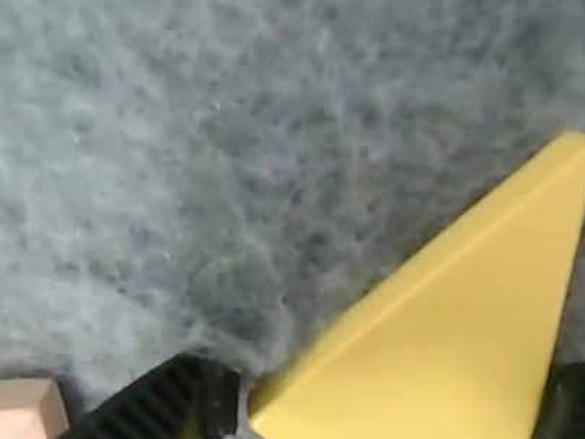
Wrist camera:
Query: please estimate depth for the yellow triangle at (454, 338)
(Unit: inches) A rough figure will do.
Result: 4 in
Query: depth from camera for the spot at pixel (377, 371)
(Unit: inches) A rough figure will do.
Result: 4 in
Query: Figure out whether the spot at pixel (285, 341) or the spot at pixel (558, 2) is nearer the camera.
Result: the spot at pixel (558, 2)
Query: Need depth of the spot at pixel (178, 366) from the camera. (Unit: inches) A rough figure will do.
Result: 4 in
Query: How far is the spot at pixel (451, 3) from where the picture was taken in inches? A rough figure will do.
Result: 4 in
